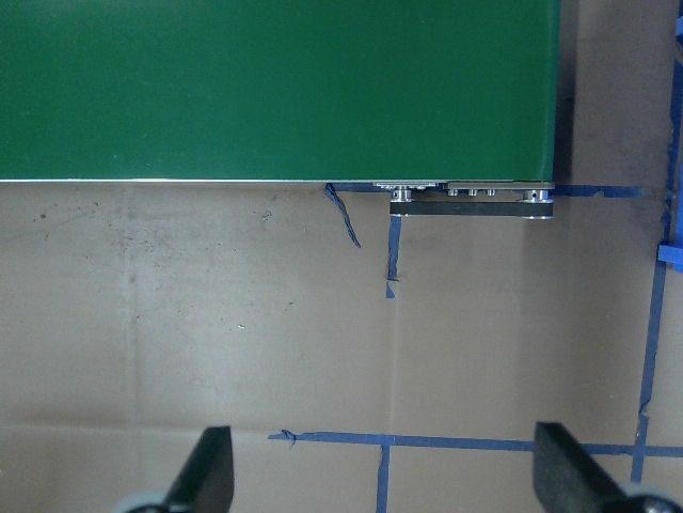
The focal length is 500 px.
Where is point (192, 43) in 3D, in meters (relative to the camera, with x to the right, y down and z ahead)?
(-0.114, -0.161, 0.374)

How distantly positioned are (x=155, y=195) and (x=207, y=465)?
38.0 cm

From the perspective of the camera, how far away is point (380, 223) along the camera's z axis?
451 millimetres

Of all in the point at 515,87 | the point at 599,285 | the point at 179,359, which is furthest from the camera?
the point at 179,359

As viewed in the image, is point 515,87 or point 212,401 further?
point 212,401

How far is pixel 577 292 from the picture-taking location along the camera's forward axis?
1.474 feet

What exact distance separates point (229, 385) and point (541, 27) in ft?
1.320

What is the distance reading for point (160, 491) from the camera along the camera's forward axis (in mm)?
494

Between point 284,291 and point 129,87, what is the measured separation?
0.212m

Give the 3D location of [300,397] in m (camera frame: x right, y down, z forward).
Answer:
(-0.041, 0.134, 0.475)

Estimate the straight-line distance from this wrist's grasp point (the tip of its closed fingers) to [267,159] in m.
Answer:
0.265

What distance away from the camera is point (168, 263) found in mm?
466

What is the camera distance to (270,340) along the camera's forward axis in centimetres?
47.0

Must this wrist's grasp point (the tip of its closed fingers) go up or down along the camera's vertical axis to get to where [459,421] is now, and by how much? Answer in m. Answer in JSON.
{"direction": "down", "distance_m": 0.098}

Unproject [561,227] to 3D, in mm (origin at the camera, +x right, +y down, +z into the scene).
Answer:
(195, -26, 443)

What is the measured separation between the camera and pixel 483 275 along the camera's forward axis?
452mm

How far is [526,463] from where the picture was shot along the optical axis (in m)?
0.471

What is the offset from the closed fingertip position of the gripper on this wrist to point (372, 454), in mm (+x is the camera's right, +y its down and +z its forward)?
(16, 133, 318)

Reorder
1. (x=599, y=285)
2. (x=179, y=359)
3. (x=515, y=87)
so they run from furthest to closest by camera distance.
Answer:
(x=179, y=359)
(x=599, y=285)
(x=515, y=87)

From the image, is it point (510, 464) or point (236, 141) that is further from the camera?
point (510, 464)

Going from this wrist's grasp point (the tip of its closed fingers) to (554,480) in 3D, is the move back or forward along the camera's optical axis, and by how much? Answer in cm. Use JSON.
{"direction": "back", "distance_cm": 3.0}

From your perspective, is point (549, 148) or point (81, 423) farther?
point (81, 423)

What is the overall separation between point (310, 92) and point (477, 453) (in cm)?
36.0

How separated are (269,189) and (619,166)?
12.22 inches

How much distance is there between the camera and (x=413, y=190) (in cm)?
39.9

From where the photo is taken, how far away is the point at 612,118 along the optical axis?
0.429 meters

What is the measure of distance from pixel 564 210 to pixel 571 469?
362 millimetres
